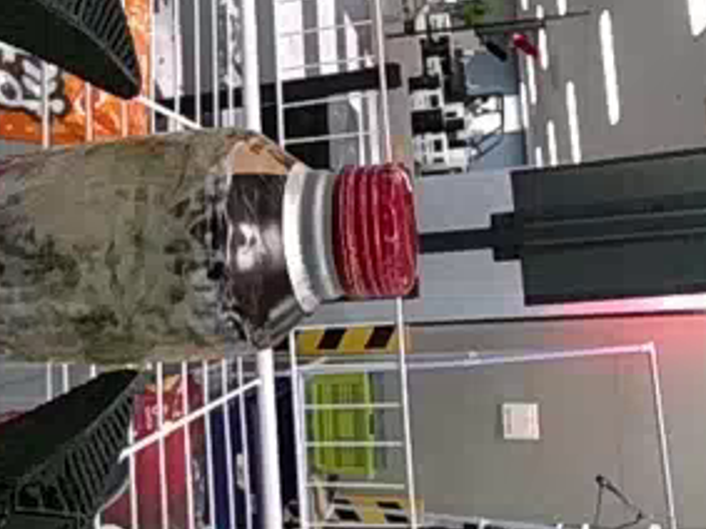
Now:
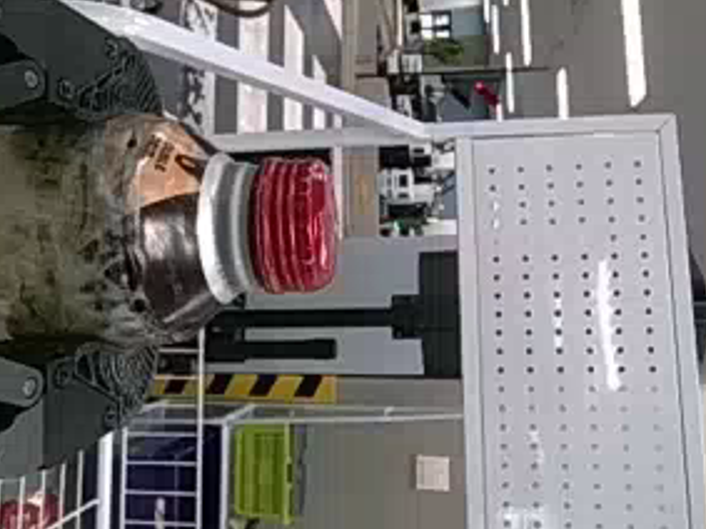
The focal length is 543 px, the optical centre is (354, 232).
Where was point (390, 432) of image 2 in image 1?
[474, 379]
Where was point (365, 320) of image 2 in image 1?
[462, 243]
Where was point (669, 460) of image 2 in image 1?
out of view
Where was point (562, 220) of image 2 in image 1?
out of view
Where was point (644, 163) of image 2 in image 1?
out of view
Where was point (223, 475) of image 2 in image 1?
[299, 429]
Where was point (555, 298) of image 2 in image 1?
out of view
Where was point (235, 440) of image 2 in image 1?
[311, 392]
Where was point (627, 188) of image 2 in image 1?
out of view
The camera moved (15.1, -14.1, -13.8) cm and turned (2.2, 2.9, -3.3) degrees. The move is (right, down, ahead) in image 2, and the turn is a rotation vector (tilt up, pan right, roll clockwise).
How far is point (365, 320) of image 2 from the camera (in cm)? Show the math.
In image 1: (462, 243)
Lens distortion: small
Without the rotation = (462, 243) rotated by (-2.2, -2.9, 3.3) degrees = (432, 269)
Disparity in x = 432 - 365 = 67 px
Pixels from centre = 432 - 354 = 78 px
Depth = (focal length · move right - pixels from centre · move ahead) / disparity = (543 · 15.1 - 78 · (-13.8)) / 67 = (8199.3 - (-1076.4)) / 67 = 9275.7 / 67 = 138.4 cm
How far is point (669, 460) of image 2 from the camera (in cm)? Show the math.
In image 1: out of view, so can't triangulate
Estimated depth ≈ 44.5 cm
